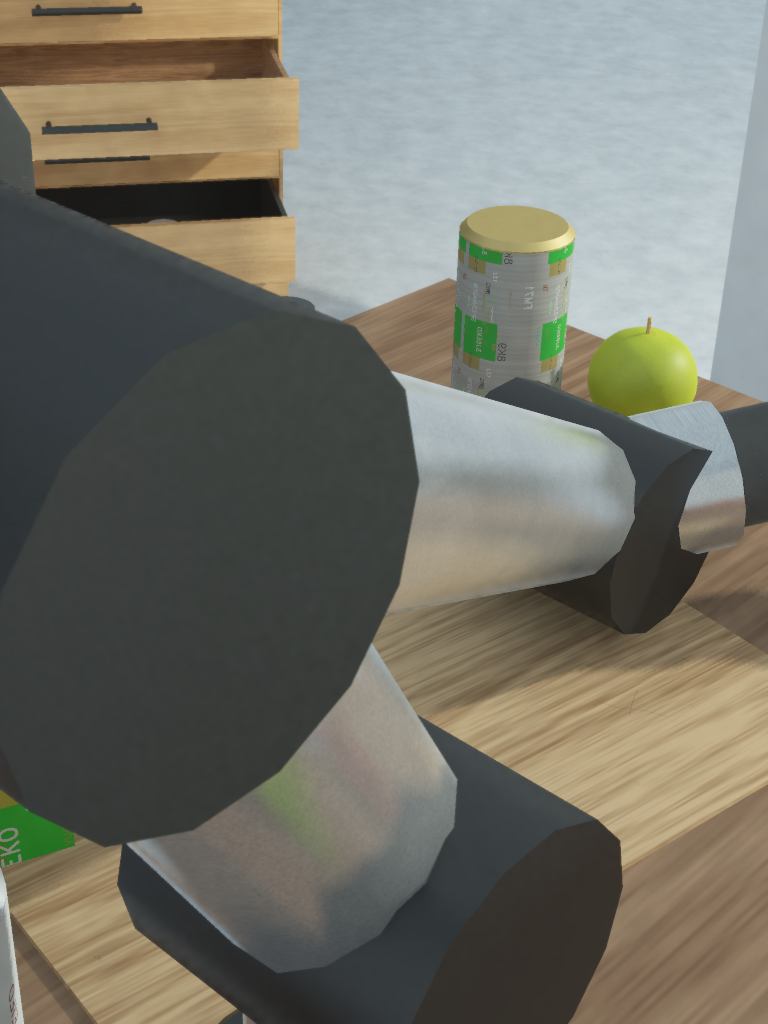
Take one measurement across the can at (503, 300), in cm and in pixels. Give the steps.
Physical span ≈ 6.4 cm
Opposite edges: (456, 298), (568, 304)
Apparent span = √((568 - 456)² + (304 - 298)²) = 112 px
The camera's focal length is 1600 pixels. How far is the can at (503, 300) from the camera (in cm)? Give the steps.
Distance from the camera = focal length × physical span / apparent span = 1600 × 6.4 / 112 = 91.4 cm
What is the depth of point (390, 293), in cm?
276.8
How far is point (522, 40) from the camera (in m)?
4.20
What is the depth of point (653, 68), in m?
4.00
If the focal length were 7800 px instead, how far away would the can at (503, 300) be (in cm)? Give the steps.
Distance from the camera = focal length × physical span / apparent span = 7800 × 6.4 / 112 = 445.7 cm
